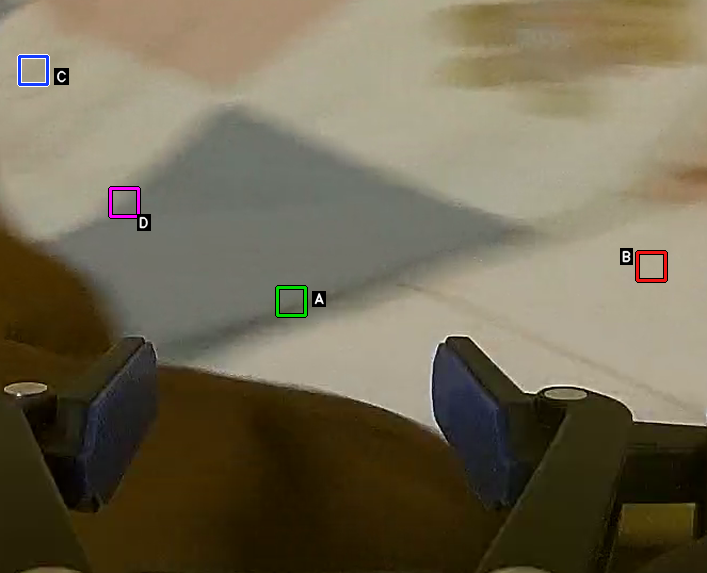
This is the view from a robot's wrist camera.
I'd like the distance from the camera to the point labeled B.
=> About 21.7 cm
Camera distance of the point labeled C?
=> About 31.9 cm
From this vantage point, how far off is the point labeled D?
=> About 29.0 cm
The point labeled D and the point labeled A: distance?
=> About 8.4 cm
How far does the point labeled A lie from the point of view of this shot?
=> About 25.3 cm
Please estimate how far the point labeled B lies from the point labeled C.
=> About 26.3 cm
